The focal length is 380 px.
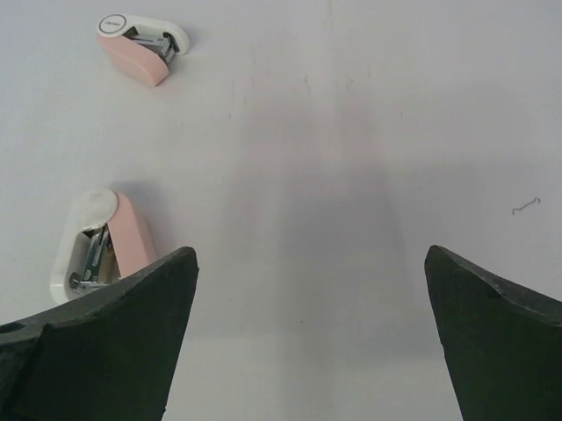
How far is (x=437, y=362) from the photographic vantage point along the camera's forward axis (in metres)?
0.187

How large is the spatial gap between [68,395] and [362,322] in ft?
0.505

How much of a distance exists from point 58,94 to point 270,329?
0.250 meters

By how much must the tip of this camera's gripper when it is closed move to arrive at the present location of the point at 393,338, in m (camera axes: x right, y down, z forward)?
(0.048, 0.050, 0.046)

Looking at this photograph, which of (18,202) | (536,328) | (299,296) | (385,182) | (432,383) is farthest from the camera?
(18,202)

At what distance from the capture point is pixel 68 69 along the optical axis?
320 millimetres

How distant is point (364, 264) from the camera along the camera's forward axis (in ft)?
0.706

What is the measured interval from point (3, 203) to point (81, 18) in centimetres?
18.6

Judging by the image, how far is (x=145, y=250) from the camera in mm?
212

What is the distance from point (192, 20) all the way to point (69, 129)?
0.139m

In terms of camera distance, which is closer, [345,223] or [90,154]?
[345,223]

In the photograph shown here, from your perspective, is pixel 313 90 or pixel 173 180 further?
pixel 313 90

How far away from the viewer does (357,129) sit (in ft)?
0.856

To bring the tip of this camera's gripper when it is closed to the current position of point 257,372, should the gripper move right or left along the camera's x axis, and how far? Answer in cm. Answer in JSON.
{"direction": "left", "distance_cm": 2.4}

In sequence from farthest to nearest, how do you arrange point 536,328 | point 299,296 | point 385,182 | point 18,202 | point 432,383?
point 18,202 → point 385,182 → point 299,296 → point 432,383 → point 536,328

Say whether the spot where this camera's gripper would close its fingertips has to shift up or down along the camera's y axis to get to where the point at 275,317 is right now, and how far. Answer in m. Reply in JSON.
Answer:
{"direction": "down", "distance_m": 0.041}

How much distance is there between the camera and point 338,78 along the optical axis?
0.285 meters

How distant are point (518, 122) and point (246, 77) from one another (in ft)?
0.664

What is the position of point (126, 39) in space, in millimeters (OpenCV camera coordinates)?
(-115, -129, 293)

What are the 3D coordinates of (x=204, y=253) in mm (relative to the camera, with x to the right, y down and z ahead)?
(-45, 26, 230)

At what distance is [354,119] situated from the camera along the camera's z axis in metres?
0.265

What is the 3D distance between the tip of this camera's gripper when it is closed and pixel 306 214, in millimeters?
87

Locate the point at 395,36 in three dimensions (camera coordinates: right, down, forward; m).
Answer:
(0.094, -0.143, 0.301)

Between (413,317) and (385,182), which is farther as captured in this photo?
(385,182)

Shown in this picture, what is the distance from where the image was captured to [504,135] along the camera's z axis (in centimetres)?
24.6

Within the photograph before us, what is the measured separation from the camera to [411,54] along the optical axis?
289 mm

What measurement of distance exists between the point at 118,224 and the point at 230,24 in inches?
8.08
